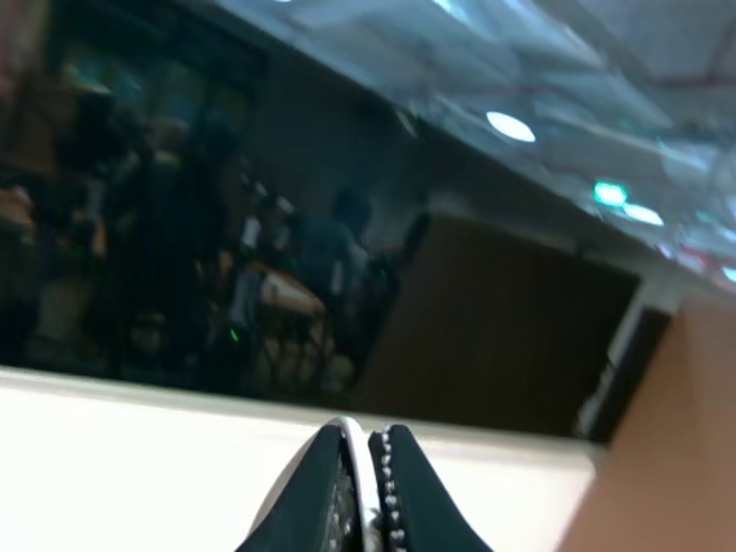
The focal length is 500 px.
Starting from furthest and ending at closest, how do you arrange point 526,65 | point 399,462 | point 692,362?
point 692,362 > point 526,65 > point 399,462

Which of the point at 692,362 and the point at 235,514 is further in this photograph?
the point at 692,362

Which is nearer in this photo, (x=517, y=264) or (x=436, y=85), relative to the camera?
(x=436, y=85)

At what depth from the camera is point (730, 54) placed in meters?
1.03

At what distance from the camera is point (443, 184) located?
29.43 inches

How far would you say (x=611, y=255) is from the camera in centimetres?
95.4

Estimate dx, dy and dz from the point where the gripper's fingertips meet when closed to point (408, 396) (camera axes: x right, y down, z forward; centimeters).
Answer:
(6.8, 16.3, 72.1)

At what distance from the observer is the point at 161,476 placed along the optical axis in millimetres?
591

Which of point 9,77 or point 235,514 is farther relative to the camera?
point 235,514

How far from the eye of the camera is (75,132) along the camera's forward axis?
0.53 m

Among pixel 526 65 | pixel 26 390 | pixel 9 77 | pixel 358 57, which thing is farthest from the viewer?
pixel 526 65

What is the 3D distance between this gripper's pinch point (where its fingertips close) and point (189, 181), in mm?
557

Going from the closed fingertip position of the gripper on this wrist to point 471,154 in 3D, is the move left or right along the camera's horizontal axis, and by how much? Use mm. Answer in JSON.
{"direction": "right", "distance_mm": 159}

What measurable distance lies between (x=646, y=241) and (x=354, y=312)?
64.4 cm

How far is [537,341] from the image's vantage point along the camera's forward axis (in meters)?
0.92

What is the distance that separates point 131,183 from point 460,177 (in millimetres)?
457

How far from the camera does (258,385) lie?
0.69 meters

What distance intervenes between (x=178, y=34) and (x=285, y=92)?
5.27 inches

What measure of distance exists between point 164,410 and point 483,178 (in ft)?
1.82

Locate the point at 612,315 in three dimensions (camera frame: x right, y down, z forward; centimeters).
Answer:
(49.3, 7.9, 100.3)

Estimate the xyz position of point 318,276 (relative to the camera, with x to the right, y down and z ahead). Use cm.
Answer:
(-6.9, 0.1, 69.2)

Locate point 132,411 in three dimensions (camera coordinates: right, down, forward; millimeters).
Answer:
(-267, 154, 562)

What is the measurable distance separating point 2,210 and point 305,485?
1.920ft

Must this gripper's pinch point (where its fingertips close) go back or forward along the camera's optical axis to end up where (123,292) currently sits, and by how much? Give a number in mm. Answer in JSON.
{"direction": "forward", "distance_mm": 490}

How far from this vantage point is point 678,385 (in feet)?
3.12

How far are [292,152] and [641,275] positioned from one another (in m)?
0.77

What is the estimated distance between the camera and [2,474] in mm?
510
